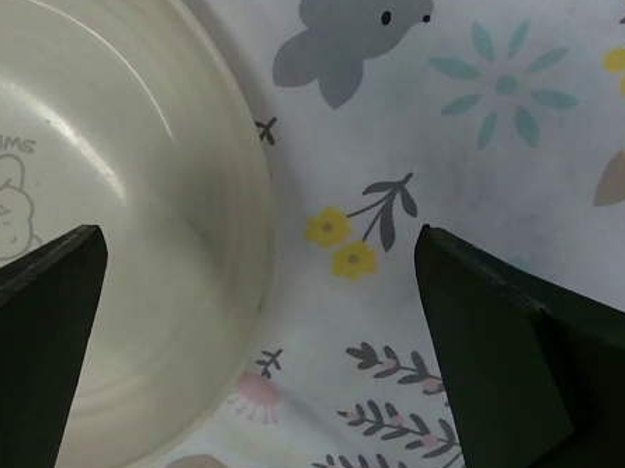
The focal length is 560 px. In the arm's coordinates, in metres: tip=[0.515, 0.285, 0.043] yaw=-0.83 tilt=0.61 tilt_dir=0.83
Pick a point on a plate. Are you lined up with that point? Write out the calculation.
Plate: pixel (16, 87)
Spot straight below the gripper: (262, 207)
Offset right in the picture ≈ -0.080 m
Offset up in the picture ≈ 0.038 m
Picture right, in the arm's axes = (cos(yaw), sin(yaw)) = (cos(-0.83), sin(-0.83)) = (0.675, -0.738)
Picture up, in the arm's axes = (-sin(yaw), cos(yaw)) = (0.738, 0.675)
Move = offset right * picture right + offset up * picture up = -0.080 * (0.675, -0.738) + 0.038 * (0.738, 0.675) = (-0.026, 0.085) m
Target = tip + move = (0.515, 0.285) + (-0.026, 0.085) = (0.489, 0.370) m
Distance to move = sqrt((-0.026)^2 + 0.085^2) = 0.089 m
Lined up (within 0.02 m)? 0.089 >= 0.02, so no
